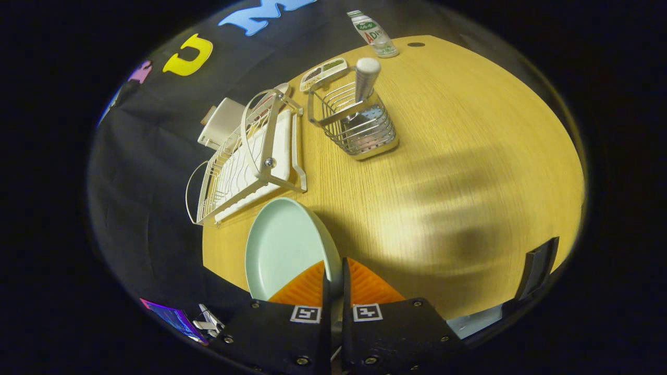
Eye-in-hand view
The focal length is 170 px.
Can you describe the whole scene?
A round fisheye view shows a light wooden tabletop with a pale green dish, a wire dish rack, a metal wire basket and a bottle on it. A black gripper with orange fingers reaches in from the bottom. Dark fabric with large colourful letters is visible beyond the table.
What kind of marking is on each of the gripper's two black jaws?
Each jaw has a square black-and-white marker on it.
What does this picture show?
A gripper with orange fingers is at a pale green dish on a wooden table that also holds a wire rack, a metal basket and a bottle.
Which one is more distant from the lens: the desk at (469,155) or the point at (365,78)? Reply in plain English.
The desk is further.
